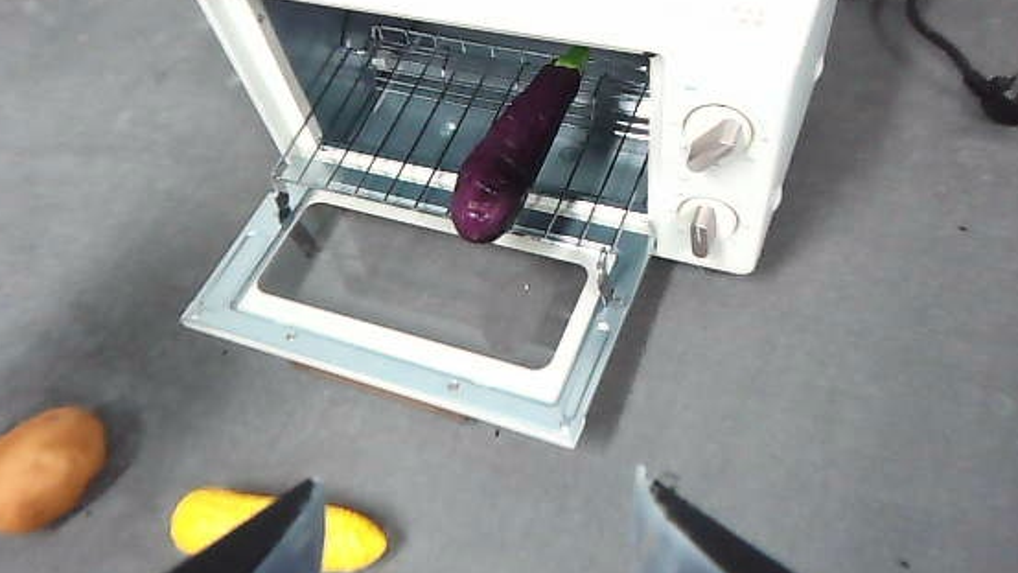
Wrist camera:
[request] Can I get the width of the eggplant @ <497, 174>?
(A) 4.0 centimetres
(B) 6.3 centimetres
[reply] A
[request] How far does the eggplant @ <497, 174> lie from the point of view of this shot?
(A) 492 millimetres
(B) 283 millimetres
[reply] A
